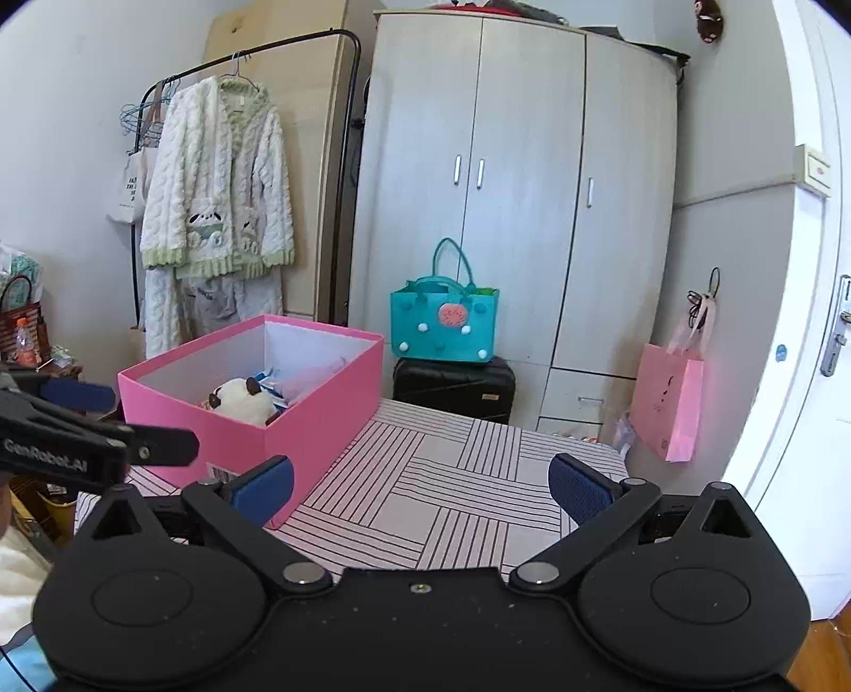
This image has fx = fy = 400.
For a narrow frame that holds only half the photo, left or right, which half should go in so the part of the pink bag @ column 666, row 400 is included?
right
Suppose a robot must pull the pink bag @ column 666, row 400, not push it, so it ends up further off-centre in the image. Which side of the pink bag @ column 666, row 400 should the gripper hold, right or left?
right
